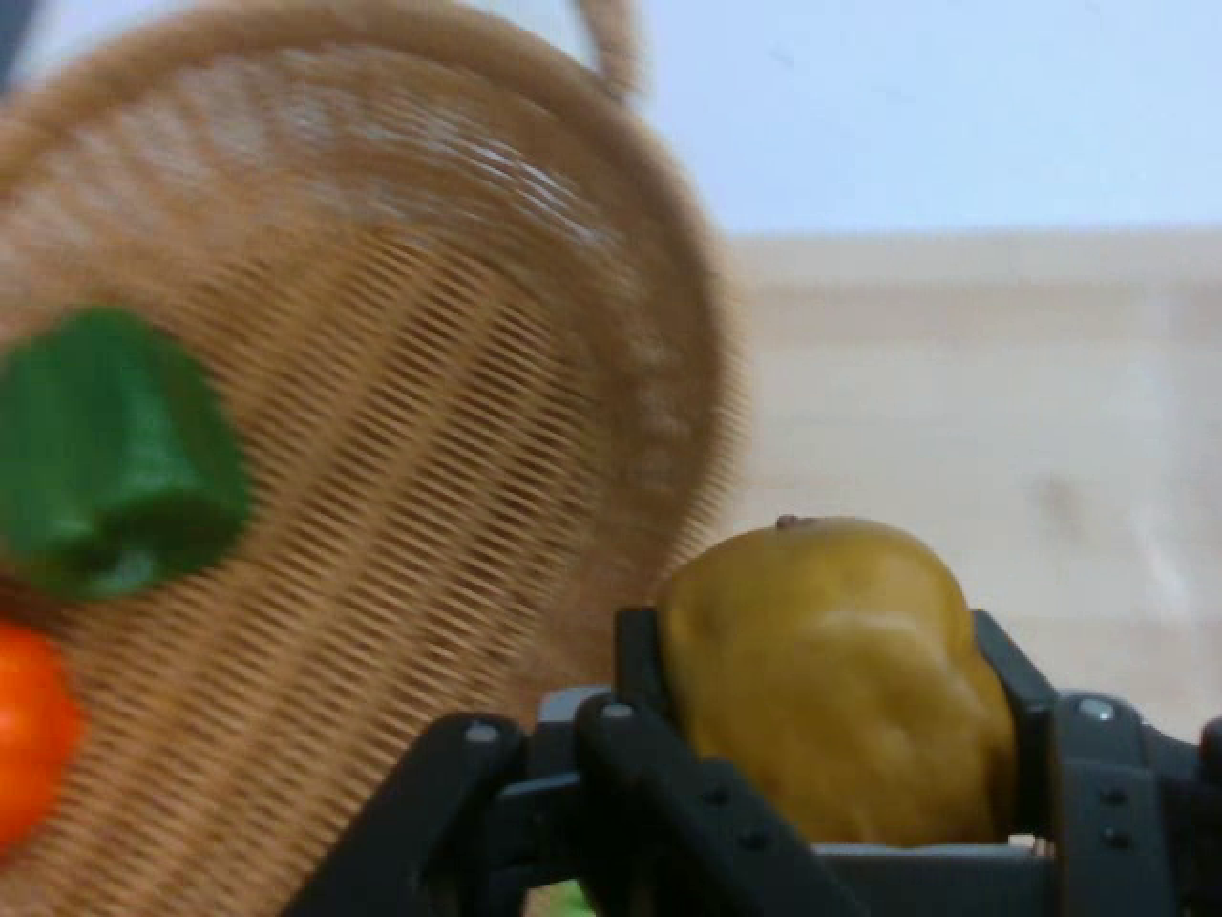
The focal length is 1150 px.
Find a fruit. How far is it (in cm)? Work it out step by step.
Position in the image: (837, 681)
Edge pixels: (672, 692), (994, 674)
Span in pixels = √((994 − 672)² + (692 − 674)²) = 323 px
Real span ≈ 4.2 cm
Distance from the camera = focal length × real span ÷ span in pixels = 1150 × 4.2 ÷ 323 = 15.0 cm
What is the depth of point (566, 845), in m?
0.13
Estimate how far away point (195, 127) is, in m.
0.40
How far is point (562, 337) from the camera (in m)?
0.41
